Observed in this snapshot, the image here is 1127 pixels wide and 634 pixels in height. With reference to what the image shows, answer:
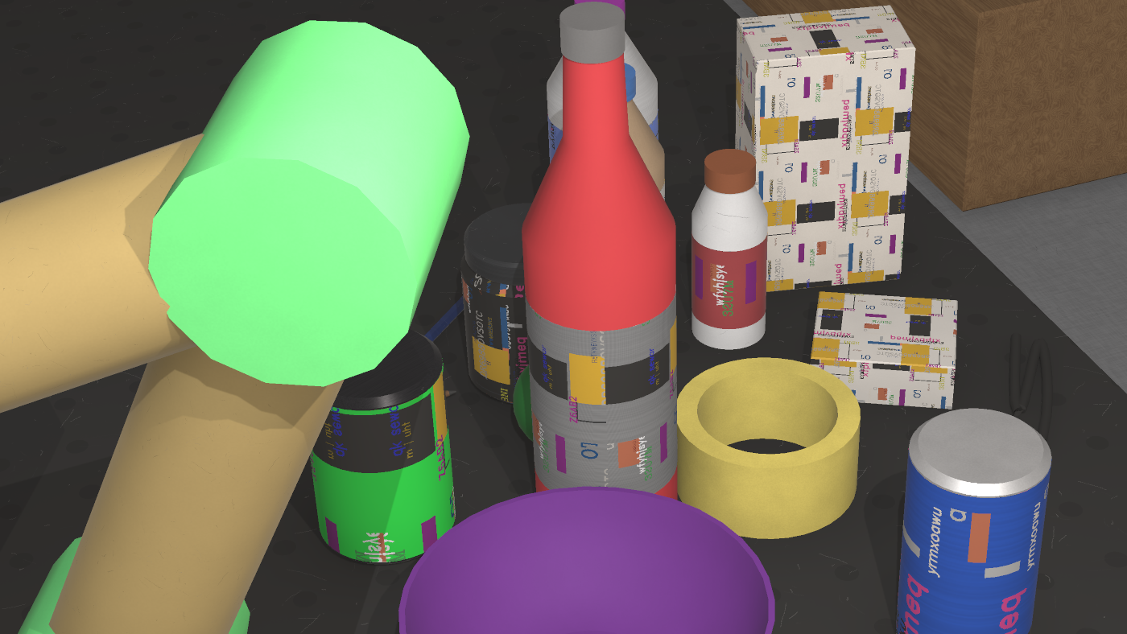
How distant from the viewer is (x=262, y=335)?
25.26 inches

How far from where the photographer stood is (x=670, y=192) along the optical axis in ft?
4.64

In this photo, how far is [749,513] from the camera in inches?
43.55

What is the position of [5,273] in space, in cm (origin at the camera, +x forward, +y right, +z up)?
(63.6, -17.0, 1.3)

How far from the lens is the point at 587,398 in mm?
1041

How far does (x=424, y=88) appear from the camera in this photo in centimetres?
66.9

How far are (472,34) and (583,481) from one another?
0.64m

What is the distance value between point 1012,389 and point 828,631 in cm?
23.1

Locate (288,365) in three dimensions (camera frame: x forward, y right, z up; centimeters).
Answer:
(64.7, -8.5, -1.5)

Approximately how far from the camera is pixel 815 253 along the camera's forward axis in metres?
1.30

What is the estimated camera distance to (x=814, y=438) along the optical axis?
3.837 ft

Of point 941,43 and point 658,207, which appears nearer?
point 658,207

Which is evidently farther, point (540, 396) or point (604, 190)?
point (540, 396)

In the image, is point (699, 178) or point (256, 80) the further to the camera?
point (699, 178)

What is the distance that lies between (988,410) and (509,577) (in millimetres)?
255

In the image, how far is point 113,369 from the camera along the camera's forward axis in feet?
2.17

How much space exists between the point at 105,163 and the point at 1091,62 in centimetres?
140.3
